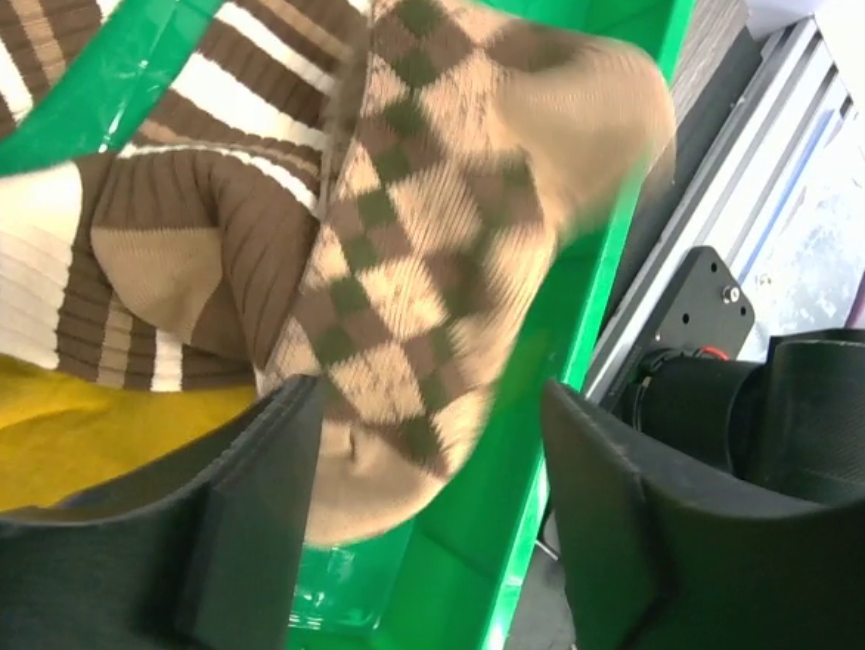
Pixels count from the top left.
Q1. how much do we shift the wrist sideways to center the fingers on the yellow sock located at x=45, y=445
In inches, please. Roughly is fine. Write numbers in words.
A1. Four inches left.

